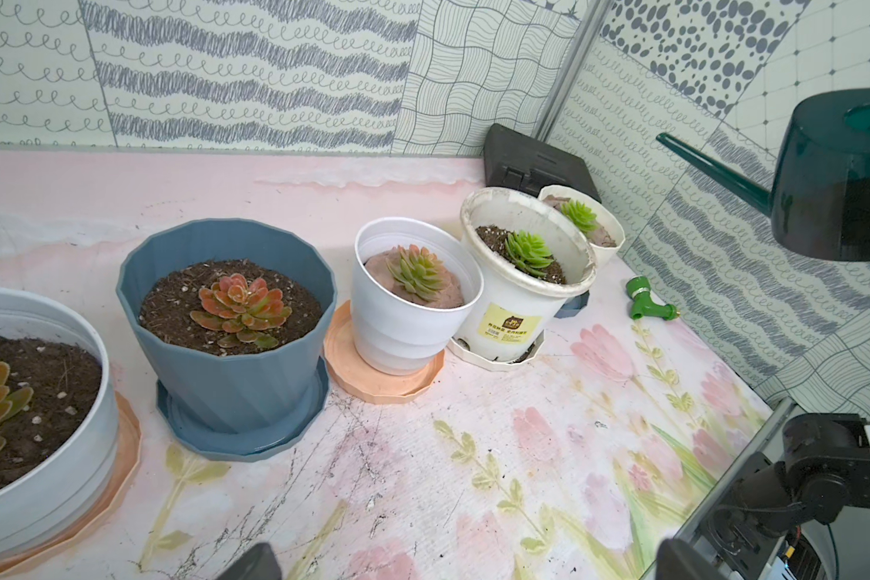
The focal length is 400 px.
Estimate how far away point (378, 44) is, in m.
0.62
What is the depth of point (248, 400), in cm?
29.0
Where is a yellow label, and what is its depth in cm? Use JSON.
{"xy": [508, 327], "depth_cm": 45.1}
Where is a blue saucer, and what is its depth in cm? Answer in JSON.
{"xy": [254, 445], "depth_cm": 33.8}
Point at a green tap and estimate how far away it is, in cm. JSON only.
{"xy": [637, 288], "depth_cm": 70.8}
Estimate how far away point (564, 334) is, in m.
0.59
